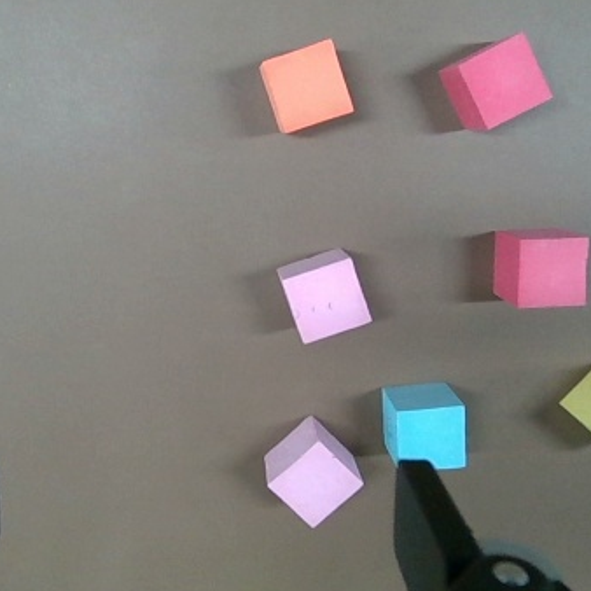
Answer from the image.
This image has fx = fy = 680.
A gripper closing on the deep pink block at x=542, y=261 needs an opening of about 8 cm.
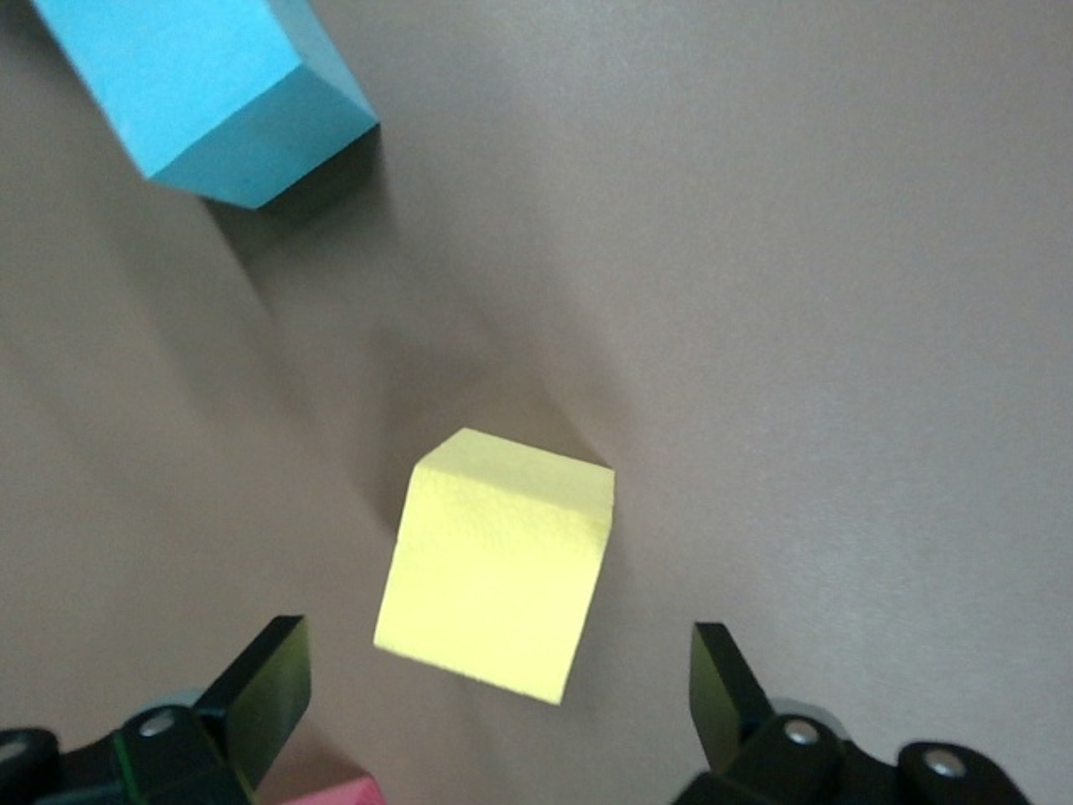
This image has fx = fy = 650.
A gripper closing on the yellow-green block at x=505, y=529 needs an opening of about 6 cm.
